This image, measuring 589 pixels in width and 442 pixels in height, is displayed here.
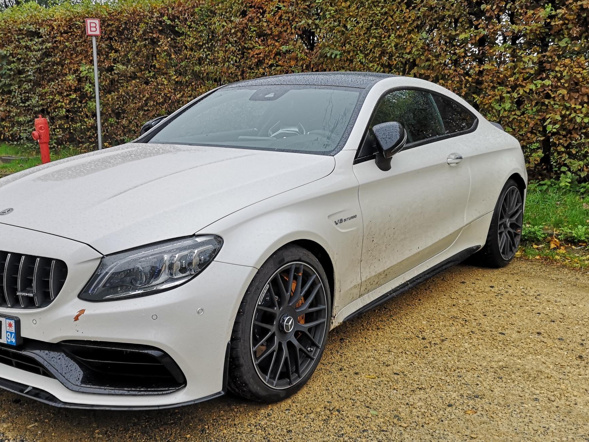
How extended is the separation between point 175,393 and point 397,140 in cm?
180

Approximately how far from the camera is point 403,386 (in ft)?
9.99

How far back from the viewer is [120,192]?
2733 mm

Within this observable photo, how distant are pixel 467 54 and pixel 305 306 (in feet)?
18.0

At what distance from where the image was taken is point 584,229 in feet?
18.8

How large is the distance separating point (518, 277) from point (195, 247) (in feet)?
10.7

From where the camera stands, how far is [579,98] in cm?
688

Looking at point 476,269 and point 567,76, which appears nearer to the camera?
point 476,269

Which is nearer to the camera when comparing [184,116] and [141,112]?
[184,116]

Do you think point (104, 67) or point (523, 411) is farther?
point (104, 67)

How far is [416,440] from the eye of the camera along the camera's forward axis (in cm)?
259

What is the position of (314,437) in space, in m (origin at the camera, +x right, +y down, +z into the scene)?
(0.08, 0.91, 2.59)

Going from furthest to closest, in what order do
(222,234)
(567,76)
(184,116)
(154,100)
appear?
(154,100)
(567,76)
(184,116)
(222,234)

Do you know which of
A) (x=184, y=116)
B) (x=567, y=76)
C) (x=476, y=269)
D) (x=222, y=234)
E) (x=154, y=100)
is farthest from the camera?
(x=154, y=100)

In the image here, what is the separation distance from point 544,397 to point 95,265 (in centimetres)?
214

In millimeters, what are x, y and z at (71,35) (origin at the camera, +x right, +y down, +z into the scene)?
(-4057, -3366, 10846)

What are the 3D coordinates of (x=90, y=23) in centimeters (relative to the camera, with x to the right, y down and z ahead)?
(-288, -280, 847)

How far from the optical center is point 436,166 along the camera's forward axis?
3.94 meters

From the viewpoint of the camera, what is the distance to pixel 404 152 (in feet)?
12.1

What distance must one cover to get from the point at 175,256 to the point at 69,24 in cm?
995

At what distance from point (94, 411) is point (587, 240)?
4.60 meters

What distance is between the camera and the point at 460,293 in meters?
4.44

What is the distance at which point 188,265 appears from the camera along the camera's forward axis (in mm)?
2363
